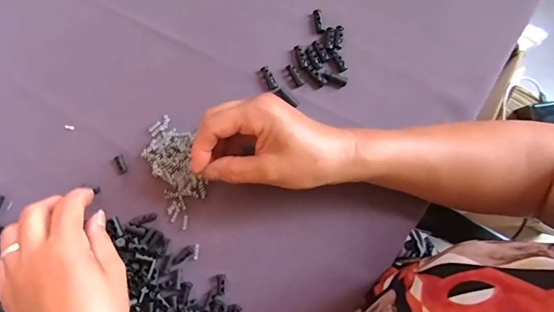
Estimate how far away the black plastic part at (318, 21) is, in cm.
40.2
